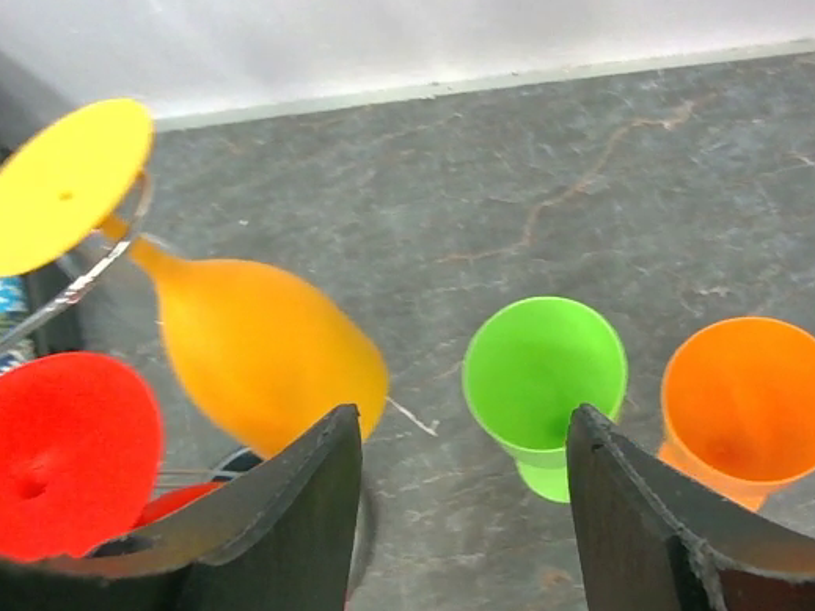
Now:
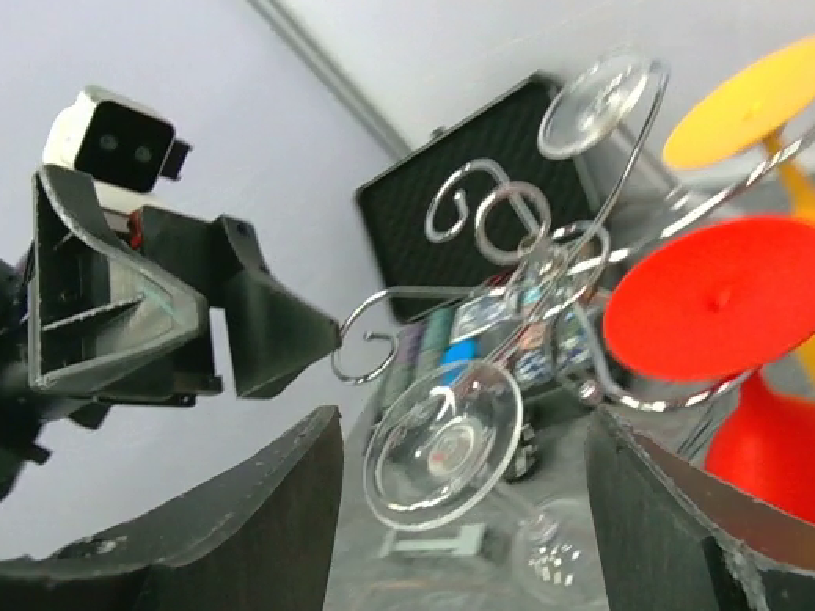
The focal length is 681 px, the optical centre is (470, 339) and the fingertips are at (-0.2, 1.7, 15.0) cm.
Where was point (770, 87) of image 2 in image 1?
[83, 157]
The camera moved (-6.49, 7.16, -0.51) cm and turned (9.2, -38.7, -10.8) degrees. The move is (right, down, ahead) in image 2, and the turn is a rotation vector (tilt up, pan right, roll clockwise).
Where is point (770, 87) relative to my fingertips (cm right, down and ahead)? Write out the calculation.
In image 1: (83, 157)
Lens distortion: small
With the camera's turn undone = (83, 157) rotated by (-9.2, 38.7, 10.8) degrees = (606, 268)
Parallax in y = 268 − 87 = 181 px
Pixels from centre = 268 − 339 = -71 px
Depth = (focal length × move down − pixels from centre × move ahead) / parallax = (681 × 7.16 − (-71) × (-0.51)) / 181 = (4875.96 − 36.21) / 181 = 4839.75 / 181 = 26.7 cm
Right of the camera = (x − centre x) × depth / focal length = (770 − 470) × 26.7 / 681 = 11.8 cm
Down from the camera = (y − centre y) × depth / focal length = (87 − 339) × 26.7 / 681 = -9.9 cm
From the fingertips = (right, down, depth) − fingertips = (11.8, -9.9, 26.7) − (-0.2, 1.7, 15.0) = (12.0, -11.6, 11.7) cm
Between the fingers? no
